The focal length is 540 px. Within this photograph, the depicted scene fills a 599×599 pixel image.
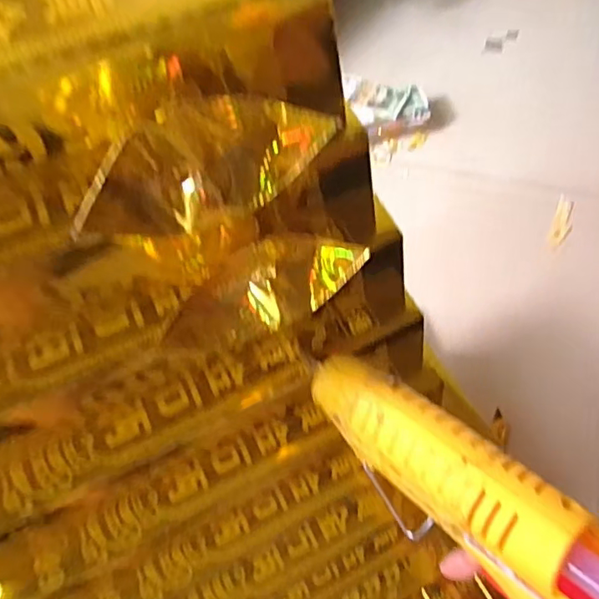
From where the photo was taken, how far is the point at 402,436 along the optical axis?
18.3 cm

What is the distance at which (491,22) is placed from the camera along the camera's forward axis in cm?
126.6

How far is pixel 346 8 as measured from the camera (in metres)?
1.362

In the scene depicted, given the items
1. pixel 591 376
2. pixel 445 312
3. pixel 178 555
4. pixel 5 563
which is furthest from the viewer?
pixel 445 312

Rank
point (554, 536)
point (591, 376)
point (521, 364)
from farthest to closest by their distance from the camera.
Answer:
point (521, 364)
point (591, 376)
point (554, 536)

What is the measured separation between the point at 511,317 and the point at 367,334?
30.01 inches

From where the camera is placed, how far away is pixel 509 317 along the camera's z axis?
92.4cm

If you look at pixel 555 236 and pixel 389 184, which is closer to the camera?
pixel 555 236

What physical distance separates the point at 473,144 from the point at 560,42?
1.178 ft

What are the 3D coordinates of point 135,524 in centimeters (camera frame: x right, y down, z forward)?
(-7.5, 11.0, 27.0)

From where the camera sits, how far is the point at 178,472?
0.275 m

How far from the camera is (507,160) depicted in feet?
3.399

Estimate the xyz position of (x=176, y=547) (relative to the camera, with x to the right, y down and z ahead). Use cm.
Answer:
(-6.4, 13.8, 30.3)

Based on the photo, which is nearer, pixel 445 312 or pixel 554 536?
pixel 554 536

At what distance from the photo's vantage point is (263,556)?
0.329 meters

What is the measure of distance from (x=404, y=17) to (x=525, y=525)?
1401 mm

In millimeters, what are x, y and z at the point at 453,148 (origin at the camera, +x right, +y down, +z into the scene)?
(322, -303, 1089)

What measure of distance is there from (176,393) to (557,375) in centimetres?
75.9

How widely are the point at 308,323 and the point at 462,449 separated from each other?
104mm

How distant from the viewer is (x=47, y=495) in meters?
0.241

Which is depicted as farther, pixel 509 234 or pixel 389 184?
pixel 389 184

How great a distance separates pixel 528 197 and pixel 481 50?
0.427 m

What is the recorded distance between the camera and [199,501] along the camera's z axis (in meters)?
0.272
